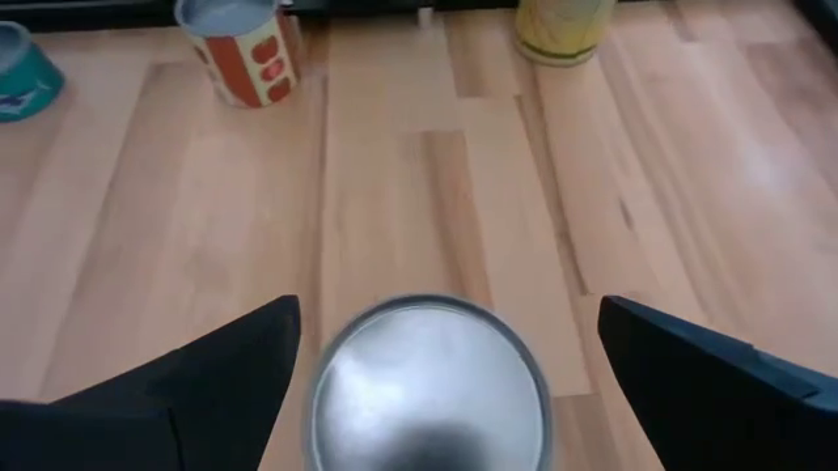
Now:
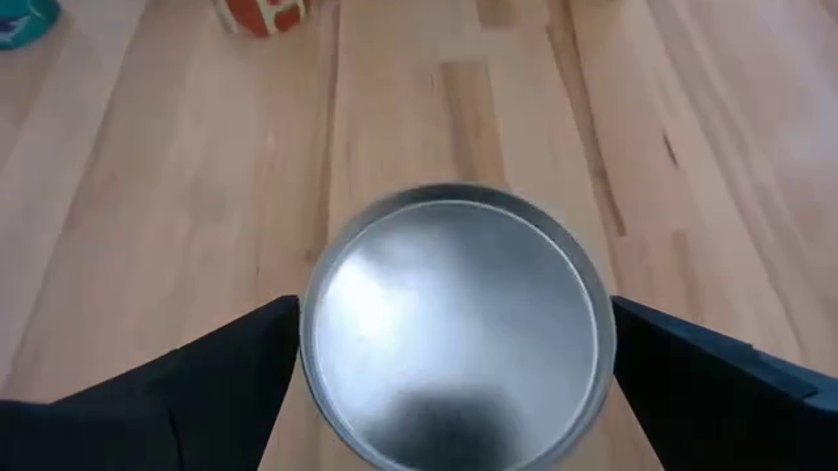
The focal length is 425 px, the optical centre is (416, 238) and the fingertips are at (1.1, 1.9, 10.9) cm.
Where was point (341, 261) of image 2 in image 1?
[335, 359]
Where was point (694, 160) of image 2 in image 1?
[647, 224]
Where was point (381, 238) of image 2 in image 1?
[367, 339]
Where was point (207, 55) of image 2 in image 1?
[205, 127]
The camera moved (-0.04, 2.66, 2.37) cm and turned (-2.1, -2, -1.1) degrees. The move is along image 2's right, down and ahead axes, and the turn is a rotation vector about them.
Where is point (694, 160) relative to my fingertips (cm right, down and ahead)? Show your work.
In image 1: (647, 224)
Lens distortion: small
Corrected for the turn = (647, 224) rotated by (2.1, 2, 1.1) degrees = (667, 213)
Shift in y = 213 - 160 = 53 px
Pixels from centre = 213 - 238 = -25 px
Depth = (focal length · move down - pixels from centre · move ahead) / shift = (425 · 2.66 - (-25) · 2.37) / 53 = (1130.5 - (-59.25)) / 53 = 1189.75 / 53 = 22.4 cm
Right of the camera ≈ 14.8 cm
Down from the camera ≈ -4.2 cm
Offset = (right, down, depth) - fingertips = (14.8, -4.2, 22.4) - (1.1, 1.9, 10.9) = (13.7, -6.1, 11.5) cm
Between the fingers? no
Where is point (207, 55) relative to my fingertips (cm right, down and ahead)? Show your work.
In image 1: (205, 127)
Lens distortion: small
Corrected for the turn = (205, 127) rotated by (2.1, 2, 1.1) degrees = (223, 108)
Shift in y = 108 - 55 = 53 px
Pixels from centre = 108 - 238 = -130 px
Depth = (focal length · move down - pixels from centre · move ahead) / shift = (425 · 2.66 - (-130) · 2.37) / 53 = (1130.5 - (-308.1)) / 53 = 1438.6 / 53 = 27.1 cm
Right of the camera ≈ -13.5 cm
Down from the camera ≈ -11.9 cm
Offset = (right, down, depth) - fingertips = (-13.5, -11.9, 27.1) - (1.1, 1.9, 10.9) = (-14.6, -13.8, 16.2) cm
Between the fingers? no
